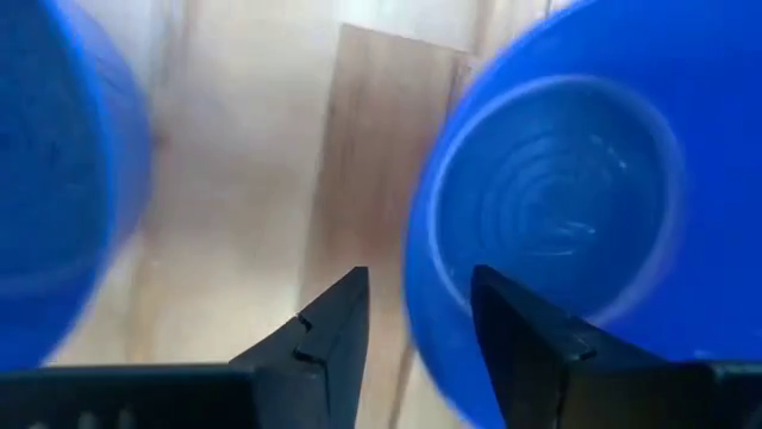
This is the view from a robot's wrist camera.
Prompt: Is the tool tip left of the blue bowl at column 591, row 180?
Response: yes

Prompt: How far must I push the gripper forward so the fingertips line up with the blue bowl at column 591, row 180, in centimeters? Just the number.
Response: 1.5

